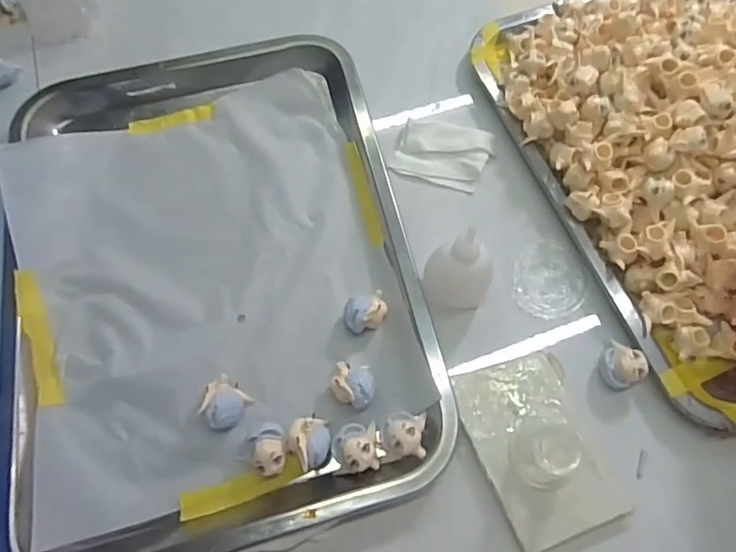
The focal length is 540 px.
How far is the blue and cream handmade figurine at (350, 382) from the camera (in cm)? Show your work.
Opposite edges: (357, 364), (357, 410)
True size ≈ 2.9 cm
Apparent size = 410 - 364 = 46 px
Distance from the camera = focal length · true size / apparent size = 540 · 2.9 / 46 = 34.0 cm
